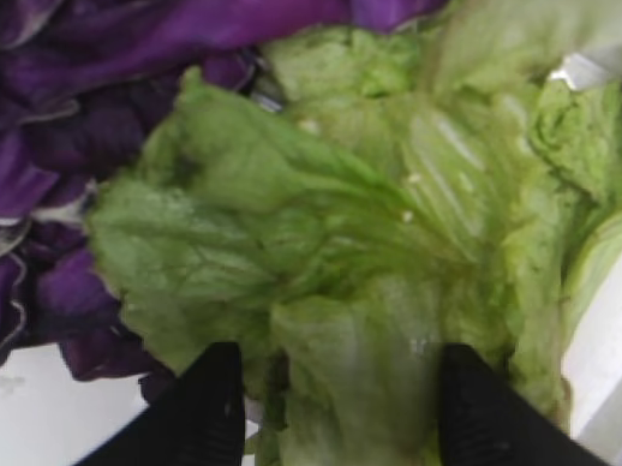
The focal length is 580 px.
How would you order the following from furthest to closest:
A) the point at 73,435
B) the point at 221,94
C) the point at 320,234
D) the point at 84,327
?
the point at 73,435 → the point at 84,327 → the point at 320,234 → the point at 221,94

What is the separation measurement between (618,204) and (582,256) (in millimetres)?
13

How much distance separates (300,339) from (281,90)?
51 millimetres

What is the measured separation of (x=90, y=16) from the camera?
0.11m

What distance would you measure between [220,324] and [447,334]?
1.87 inches

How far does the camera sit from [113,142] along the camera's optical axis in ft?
0.39

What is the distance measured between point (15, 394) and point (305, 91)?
0.11 meters

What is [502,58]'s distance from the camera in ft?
0.32

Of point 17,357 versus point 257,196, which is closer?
point 257,196

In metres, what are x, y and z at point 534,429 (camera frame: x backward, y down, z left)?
(-0.083, 0.028, -0.032)

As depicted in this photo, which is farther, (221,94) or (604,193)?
(604,193)

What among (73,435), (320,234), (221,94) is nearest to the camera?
(221,94)

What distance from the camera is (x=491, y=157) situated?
0.367 feet

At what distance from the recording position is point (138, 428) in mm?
85

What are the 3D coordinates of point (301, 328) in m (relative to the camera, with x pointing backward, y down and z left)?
(-0.109, 0.018, 0.002)

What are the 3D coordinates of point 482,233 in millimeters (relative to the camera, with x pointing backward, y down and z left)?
(-117, 0, -35)

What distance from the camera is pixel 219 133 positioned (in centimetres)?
9.5

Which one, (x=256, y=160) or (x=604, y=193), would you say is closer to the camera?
(x=256, y=160)

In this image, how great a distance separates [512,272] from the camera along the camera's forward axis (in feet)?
0.39

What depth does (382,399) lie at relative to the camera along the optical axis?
9.8 centimetres

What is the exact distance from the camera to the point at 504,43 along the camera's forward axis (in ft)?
0.31

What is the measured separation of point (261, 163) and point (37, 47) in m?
0.06

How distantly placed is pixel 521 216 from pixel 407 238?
2.4 centimetres
